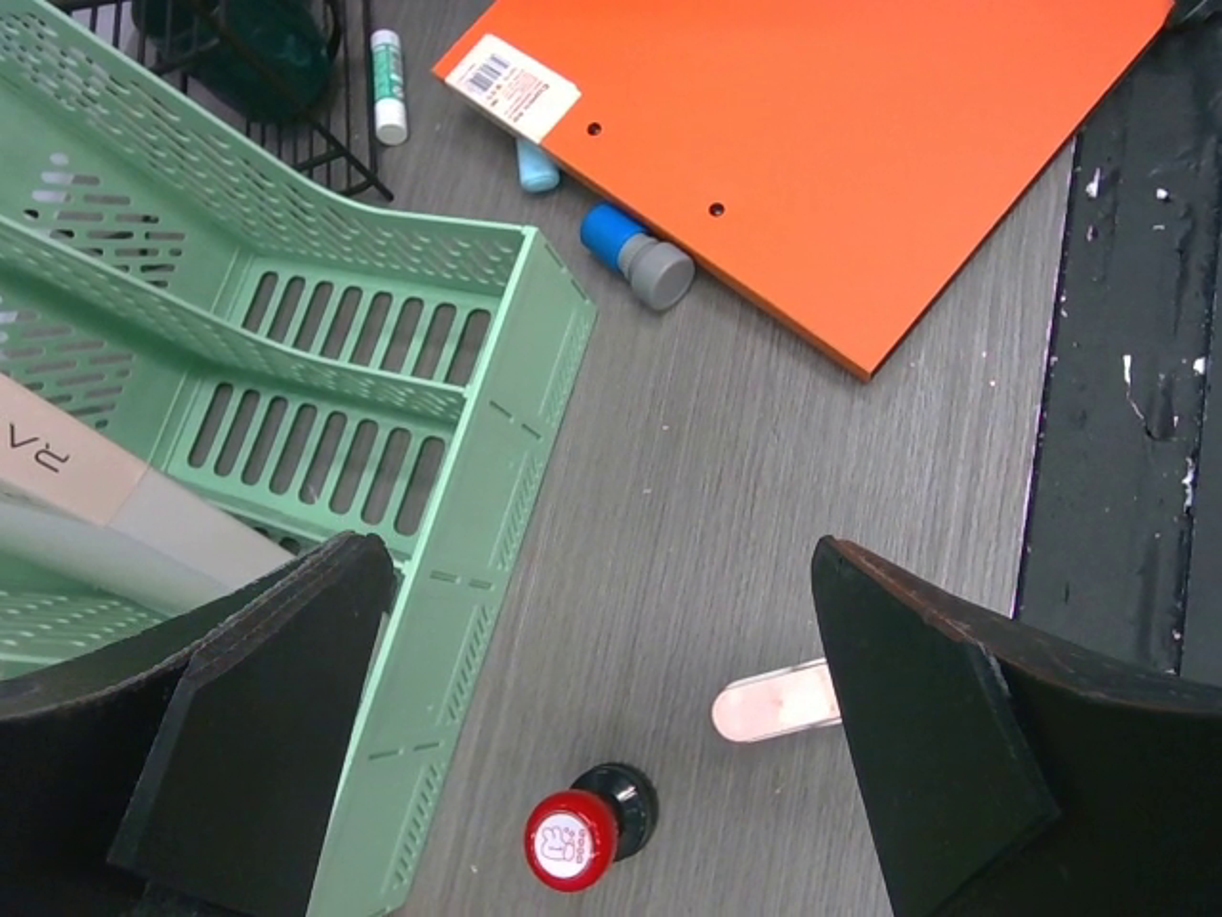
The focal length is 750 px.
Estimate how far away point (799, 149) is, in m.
0.38
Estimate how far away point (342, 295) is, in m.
0.47
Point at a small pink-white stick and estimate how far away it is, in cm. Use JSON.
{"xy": [774, 703], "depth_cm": 30.7}
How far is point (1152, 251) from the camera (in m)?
0.34
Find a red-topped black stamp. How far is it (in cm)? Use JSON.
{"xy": [583, 835], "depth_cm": 28.1}
